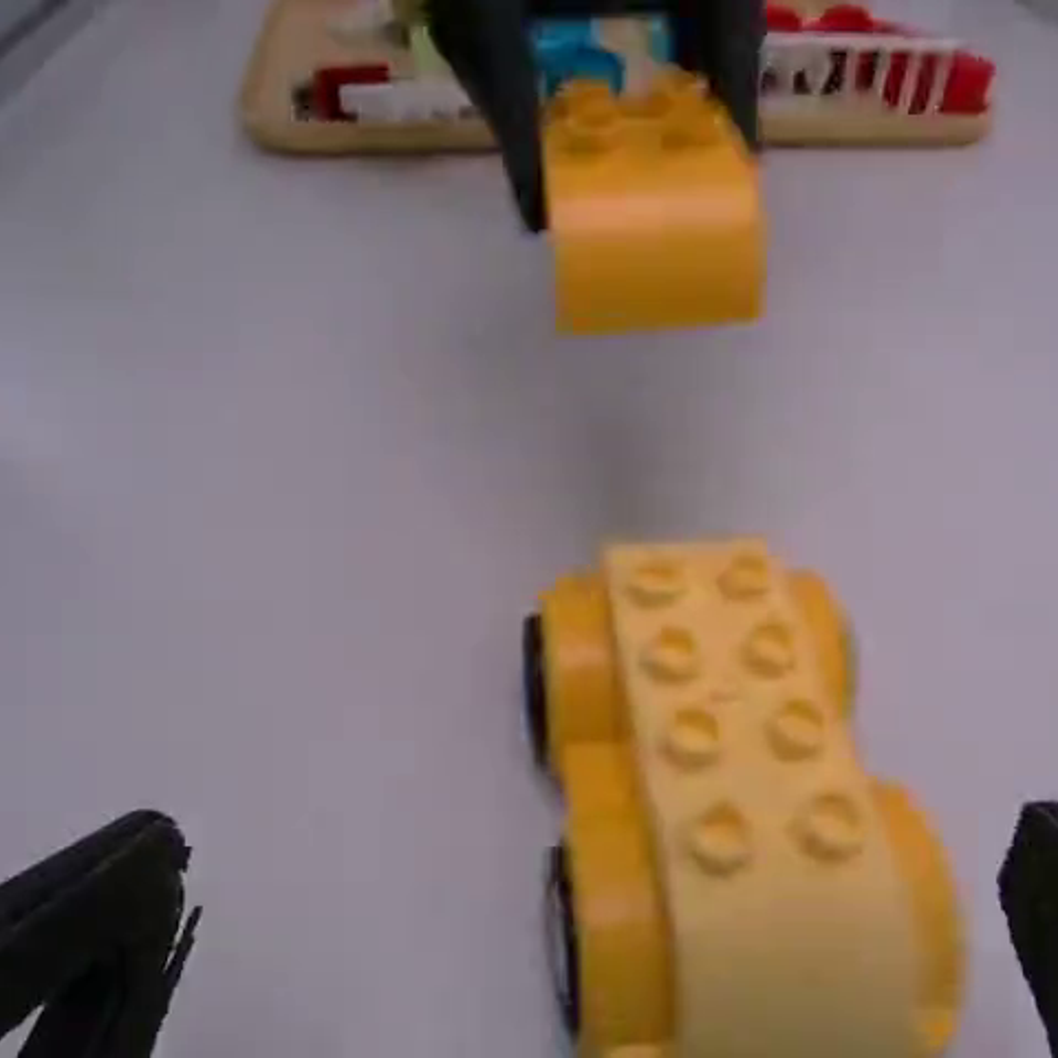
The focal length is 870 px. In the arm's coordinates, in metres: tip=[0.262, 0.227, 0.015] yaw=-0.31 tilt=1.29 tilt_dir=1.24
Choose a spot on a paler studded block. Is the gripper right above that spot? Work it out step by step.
Paler studded block: pixel (794, 955)
Going straight down, the gripper lands at: (591, 970)
Error right in the picture ~ 0.025 m
Error up in the picture ~ 0.000 m
Picture right, in the arm's axes = (cos(yaw), sin(yaw)) = (cos(-0.31), sin(-0.31)) = (0.952, -0.305)
Picture up, in the arm's axes = (-sin(yaw), cos(yaw)) = (0.305, 0.952)
Move = error right * picture right + error up * picture up = 0.025 * (0.952, -0.305) + 0.000 * (0.305, 0.952) = (0.024, -0.008) m
Target = tip + move = (0.262, 0.227) + (0.024, -0.008) = (0.286, 0.219) m
Length of the move = sqrt(0.024**2 + (-0.008)**2) = 0.025 m
Lined up (within 0.02 m)? 0.025 >= 0.02, so no
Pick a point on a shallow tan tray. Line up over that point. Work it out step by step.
Shallow tan tray: pixel (382, 137)
Going straight down, the gripper lands at: (591, 970)
Error right in the picture ~ -0.093 m
Error up in the picture ~ 0.355 m
Picture right, in the arm's axes = (cos(yaw), sin(yaw)) = (cos(-0.31), sin(-0.31)) = (0.952, -0.305)
Picture up, in the arm's axes = (-sin(yaw), cos(yaw)) = (0.305, 0.952)
Move = error right * picture right + error up * picture up = -0.093 * (0.952, -0.305) + 0.355 * (0.305, 0.952) = (0.020, 0.366) m
Target = tip + move = (0.262, 0.227) + (0.020, 0.366) = (0.282, 0.593) m
Length of the move = sqrt(0.020**2 + 0.366**2) = 0.367 m
Already lined up (within 0.02 m)? 0.367 >= 0.02, so no
